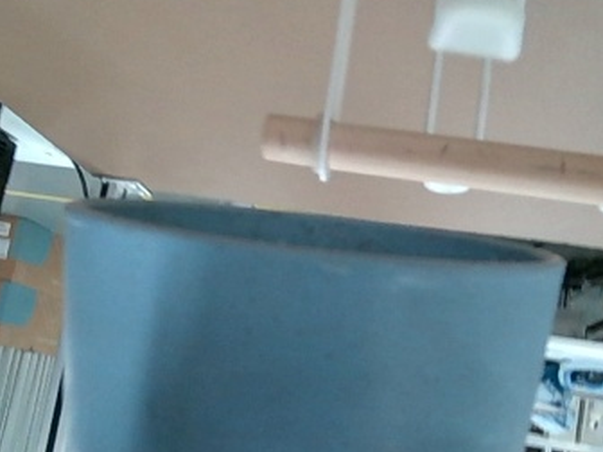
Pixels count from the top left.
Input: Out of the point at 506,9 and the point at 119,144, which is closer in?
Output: point at 506,9
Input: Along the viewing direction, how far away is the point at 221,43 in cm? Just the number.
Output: 52.1
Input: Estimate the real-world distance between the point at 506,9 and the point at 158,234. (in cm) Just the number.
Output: 9.1
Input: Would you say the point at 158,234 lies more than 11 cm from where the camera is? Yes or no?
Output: No.
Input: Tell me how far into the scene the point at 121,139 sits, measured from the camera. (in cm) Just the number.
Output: 76.8
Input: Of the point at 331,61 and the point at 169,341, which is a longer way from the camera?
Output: point at 331,61
